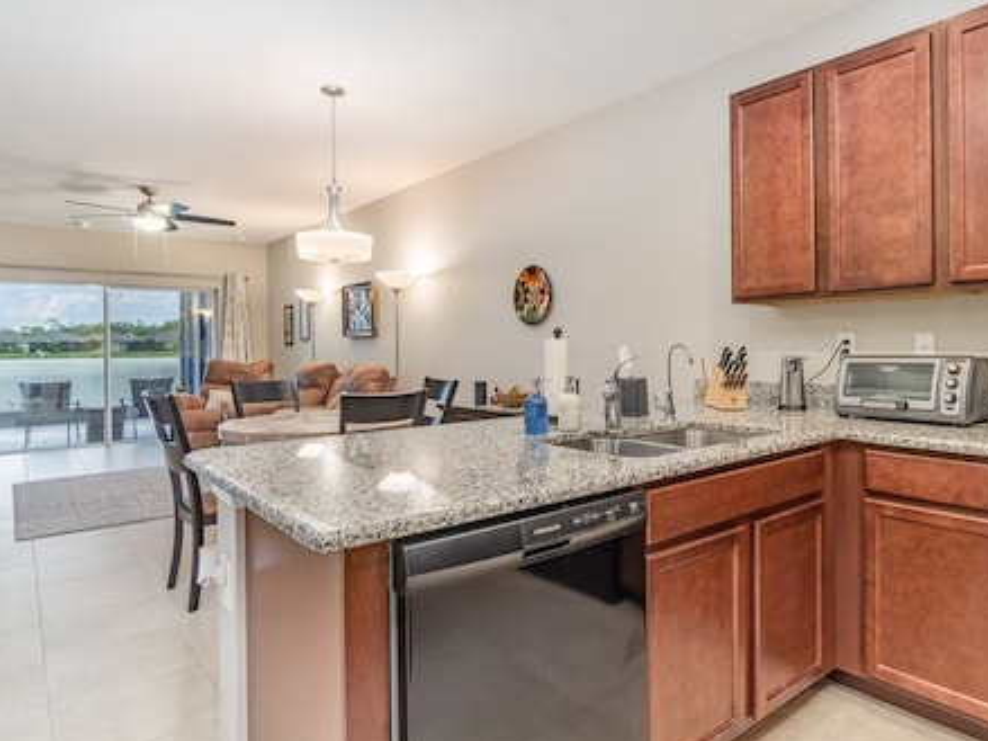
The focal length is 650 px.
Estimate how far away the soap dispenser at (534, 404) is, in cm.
215.6
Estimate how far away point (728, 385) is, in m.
2.90
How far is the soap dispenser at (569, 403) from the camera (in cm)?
221.6
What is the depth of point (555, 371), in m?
2.46
